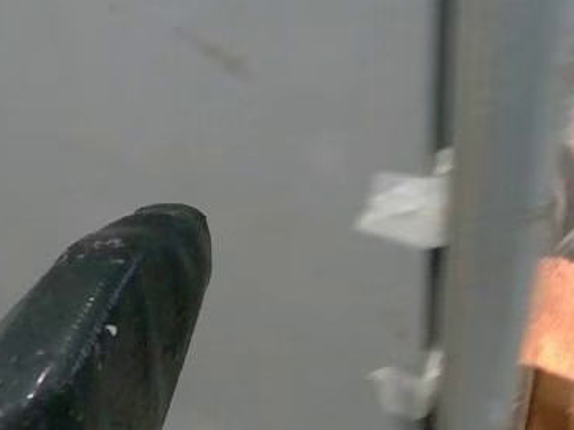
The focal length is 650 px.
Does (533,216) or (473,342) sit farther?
(473,342)

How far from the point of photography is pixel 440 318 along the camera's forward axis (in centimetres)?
29.3

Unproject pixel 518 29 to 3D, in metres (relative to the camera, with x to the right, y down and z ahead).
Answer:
(0.074, -0.060, 0.197)

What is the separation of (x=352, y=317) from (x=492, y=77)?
0.15 meters

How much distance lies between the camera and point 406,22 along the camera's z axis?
0.683ft

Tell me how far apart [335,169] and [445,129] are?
53 mm

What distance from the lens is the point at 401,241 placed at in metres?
0.27

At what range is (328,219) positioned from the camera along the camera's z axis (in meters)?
0.28

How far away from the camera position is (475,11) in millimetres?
198

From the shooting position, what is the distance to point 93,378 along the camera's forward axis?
0.07m

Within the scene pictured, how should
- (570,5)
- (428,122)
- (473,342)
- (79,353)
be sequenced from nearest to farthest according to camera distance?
1. (79,353)
2. (570,5)
3. (428,122)
4. (473,342)

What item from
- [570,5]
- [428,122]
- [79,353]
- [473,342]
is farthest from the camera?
[473,342]

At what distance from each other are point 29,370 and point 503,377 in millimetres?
288

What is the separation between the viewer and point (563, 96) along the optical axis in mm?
210

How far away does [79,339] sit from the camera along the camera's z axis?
67 mm

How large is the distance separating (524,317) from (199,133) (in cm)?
17.0

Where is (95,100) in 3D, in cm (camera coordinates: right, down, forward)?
(-8.9, -5.4, 31.4)

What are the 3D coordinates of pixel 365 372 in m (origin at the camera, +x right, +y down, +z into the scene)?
(0.042, 0.084, 0.338)

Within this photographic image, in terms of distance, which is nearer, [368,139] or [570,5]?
[570,5]

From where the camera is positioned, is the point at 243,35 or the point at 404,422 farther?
the point at 404,422

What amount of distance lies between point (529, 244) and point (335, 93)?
100 millimetres

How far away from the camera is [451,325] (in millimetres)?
292

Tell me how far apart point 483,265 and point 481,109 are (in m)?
0.07
